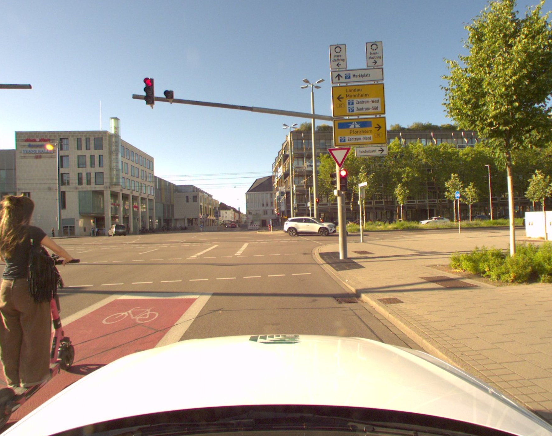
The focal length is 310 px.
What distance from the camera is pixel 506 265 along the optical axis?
6388mm

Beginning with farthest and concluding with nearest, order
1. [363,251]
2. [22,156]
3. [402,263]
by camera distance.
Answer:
[22,156] → [363,251] → [402,263]

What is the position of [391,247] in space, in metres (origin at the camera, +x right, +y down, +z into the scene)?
(5.33, 1.37, 14.33)

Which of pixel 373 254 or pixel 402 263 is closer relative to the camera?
pixel 402 263

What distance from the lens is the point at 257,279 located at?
7848 millimetres

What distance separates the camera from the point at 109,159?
2444 inches

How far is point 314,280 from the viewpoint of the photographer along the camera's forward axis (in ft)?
25.2

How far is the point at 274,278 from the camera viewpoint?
7.99 m

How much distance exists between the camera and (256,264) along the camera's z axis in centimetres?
1036

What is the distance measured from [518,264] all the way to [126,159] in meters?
76.2

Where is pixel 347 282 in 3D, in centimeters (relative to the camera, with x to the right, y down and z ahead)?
(167, 151, 721)

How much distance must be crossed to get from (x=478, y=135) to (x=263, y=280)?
640 centimetres

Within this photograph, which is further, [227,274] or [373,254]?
[373,254]

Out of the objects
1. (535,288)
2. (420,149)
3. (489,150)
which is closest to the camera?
(535,288)

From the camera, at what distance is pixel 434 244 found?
49.9ft

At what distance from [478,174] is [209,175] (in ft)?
170

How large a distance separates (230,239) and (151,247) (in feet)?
21.9

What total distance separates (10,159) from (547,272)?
262ft

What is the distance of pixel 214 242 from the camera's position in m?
21.2

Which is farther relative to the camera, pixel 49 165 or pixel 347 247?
pixel 49 165

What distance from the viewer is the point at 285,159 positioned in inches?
2858

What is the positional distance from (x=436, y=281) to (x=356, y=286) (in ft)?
5.74

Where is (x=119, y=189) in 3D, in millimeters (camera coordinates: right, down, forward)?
(-34291, -6042, 65895)
